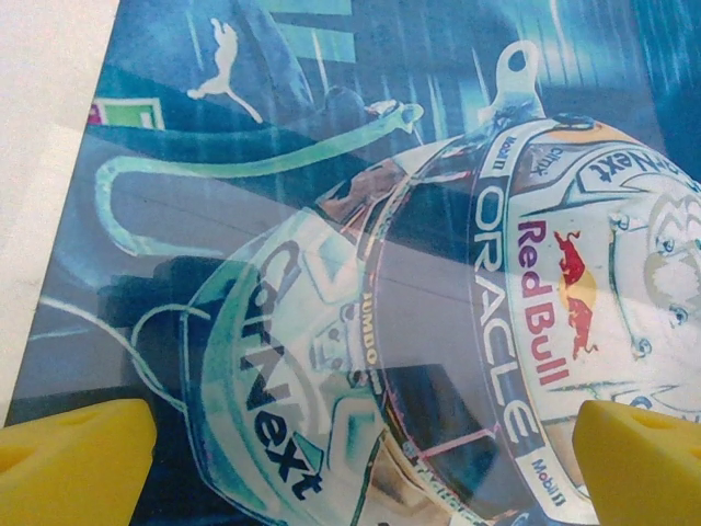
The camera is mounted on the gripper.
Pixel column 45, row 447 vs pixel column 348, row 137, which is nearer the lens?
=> Pixel column 45, row 447
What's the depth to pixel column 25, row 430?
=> 0.075 metres
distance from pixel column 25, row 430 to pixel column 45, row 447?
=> 0.010 metres
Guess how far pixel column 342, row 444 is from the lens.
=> 0.109 metres
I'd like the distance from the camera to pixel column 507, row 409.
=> 0.127 metres
